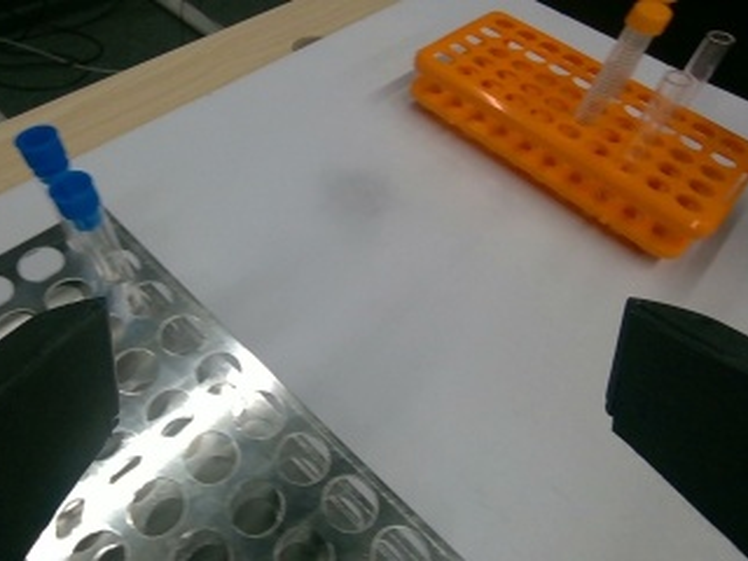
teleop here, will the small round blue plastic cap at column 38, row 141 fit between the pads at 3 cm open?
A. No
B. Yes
B
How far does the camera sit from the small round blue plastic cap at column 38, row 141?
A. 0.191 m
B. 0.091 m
A
